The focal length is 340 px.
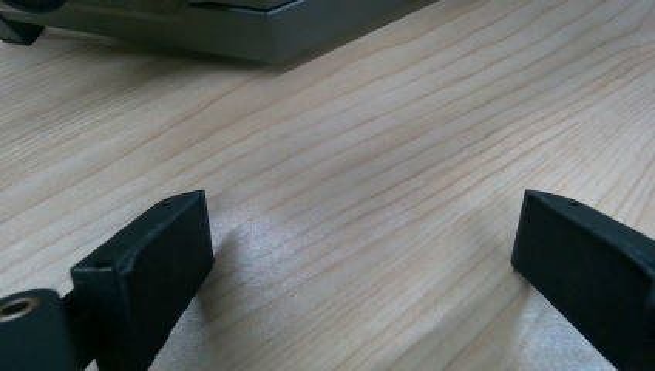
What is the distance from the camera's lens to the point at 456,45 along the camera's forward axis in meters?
0.135

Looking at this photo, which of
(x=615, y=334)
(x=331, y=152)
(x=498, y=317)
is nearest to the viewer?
(x=615, y=334)

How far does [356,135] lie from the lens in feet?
0.376

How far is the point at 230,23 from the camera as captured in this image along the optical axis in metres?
0.107

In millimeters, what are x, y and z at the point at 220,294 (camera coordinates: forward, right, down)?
(90, -29, 29)

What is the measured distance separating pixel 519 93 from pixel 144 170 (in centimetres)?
13.4

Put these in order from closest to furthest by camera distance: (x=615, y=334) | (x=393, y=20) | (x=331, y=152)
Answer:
1. (x=615, y=334)
2. (x=331, y=152)
3. (x=393, y=20)

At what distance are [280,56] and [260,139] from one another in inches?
1.18

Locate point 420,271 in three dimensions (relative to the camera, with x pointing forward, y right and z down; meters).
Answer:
(0.093, 0.026, 0.024)

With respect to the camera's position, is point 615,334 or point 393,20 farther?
point 393,20

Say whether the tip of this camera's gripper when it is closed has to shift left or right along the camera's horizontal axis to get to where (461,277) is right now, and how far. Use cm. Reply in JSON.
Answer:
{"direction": "right", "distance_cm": 2.7}

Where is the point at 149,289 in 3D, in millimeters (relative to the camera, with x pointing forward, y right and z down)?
(61, -33, 19)

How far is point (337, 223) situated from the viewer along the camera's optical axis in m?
0.100

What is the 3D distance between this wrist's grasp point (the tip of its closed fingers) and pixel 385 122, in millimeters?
31

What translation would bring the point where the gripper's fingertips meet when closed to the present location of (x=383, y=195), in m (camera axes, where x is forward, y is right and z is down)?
(-0.010, 0.008, -0.004)

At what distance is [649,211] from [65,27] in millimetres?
212

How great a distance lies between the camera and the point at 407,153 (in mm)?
111

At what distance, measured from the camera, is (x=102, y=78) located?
129 millimetres

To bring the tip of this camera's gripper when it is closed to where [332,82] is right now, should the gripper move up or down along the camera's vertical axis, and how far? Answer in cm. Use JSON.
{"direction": "up", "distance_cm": 4.6}

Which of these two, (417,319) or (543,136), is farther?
(543,136)

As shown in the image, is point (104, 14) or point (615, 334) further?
point (104, 14)

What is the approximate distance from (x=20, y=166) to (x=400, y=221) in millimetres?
125

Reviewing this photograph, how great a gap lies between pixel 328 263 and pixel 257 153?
0.143 ft

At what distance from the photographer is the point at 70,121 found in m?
0.119

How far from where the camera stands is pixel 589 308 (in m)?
0.067

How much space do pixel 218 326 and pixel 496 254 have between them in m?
0.078

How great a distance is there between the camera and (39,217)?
10.1 centimetres
